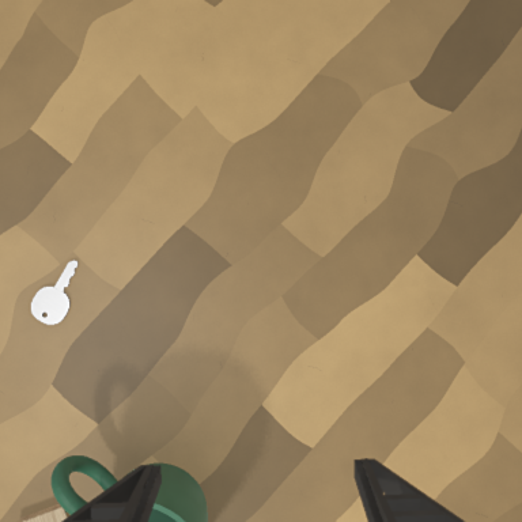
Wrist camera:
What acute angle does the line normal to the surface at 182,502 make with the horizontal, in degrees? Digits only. 5
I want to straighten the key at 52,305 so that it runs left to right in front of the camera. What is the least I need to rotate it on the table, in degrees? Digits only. 61
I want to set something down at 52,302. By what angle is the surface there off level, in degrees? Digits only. 0
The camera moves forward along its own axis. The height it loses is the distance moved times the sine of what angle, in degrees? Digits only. 87
